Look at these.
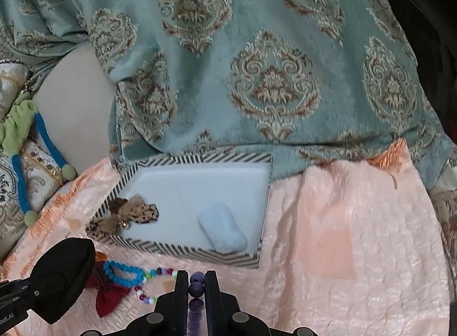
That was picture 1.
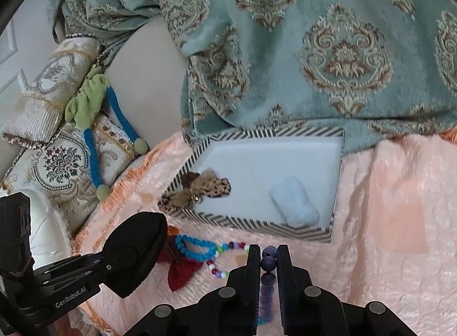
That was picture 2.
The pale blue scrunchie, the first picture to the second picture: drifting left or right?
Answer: Right.
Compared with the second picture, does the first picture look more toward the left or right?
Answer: Right.
